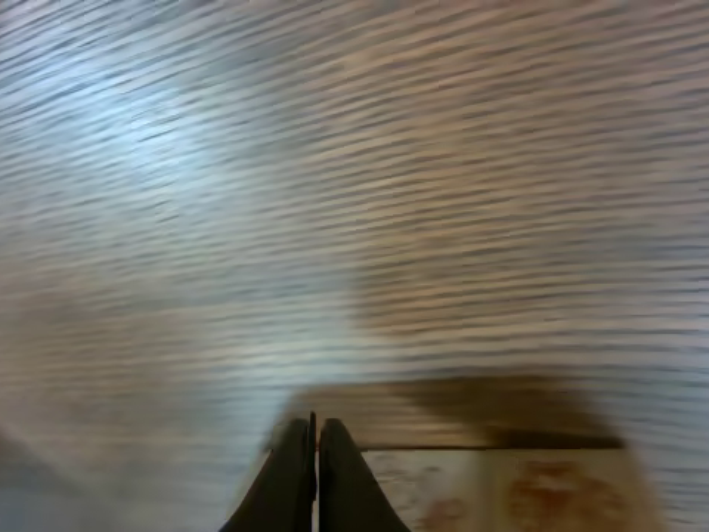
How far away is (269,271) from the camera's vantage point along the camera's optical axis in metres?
0.109

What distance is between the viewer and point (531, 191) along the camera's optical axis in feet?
0.296

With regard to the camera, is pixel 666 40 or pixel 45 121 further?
pixel 45 121

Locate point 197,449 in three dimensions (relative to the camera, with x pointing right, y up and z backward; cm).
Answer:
(-4.7, -5.5, -13.8)

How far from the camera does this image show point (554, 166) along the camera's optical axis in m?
0.088

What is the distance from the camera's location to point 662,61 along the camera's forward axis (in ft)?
0.257

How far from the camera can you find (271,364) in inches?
4.71

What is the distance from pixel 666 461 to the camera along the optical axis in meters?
0.105

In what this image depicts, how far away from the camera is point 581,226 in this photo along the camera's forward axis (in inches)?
3.56

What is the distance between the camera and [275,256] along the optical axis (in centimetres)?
10.7

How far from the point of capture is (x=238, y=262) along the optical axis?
4.33 inches

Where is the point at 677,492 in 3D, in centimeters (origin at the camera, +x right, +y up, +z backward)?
(6.9, -4.9, -10.8)

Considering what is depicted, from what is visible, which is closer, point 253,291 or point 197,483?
point 253,291

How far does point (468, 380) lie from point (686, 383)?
0.133ft

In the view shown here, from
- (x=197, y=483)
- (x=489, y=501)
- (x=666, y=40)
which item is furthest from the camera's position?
(x=197, y=483)

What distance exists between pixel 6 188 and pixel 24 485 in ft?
0.395

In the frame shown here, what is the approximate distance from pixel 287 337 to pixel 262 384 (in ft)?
0.057

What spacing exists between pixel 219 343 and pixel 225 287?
0.055 feet

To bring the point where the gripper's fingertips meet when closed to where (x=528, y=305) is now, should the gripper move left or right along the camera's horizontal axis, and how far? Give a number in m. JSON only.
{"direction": "right", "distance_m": 0.042}

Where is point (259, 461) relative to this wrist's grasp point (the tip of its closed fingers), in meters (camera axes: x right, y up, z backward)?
(-0.019, -0.021, -0.040)

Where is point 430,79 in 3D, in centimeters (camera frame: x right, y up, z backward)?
(1.3, 3.3, -8.6)

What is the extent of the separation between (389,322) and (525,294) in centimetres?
2.9

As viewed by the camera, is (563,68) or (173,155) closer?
(563,68)

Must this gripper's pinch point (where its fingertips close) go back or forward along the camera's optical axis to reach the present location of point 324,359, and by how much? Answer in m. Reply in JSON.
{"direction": "forward", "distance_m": 0.021}

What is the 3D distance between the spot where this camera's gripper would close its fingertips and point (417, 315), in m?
0.034

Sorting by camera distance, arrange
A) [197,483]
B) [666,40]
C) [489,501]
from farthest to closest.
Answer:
1. [197,483]
2. [489,501]
3. [666,40]

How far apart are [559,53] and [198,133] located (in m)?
0.070
